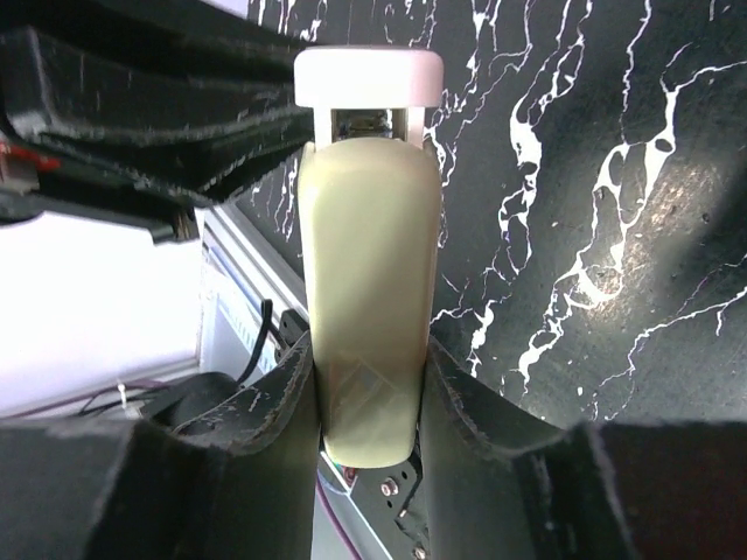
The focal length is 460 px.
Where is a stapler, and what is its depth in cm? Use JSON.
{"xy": [370, 292], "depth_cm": 9.7}
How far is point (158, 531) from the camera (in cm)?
4.3
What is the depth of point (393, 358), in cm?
10.9
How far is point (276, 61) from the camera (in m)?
0.160
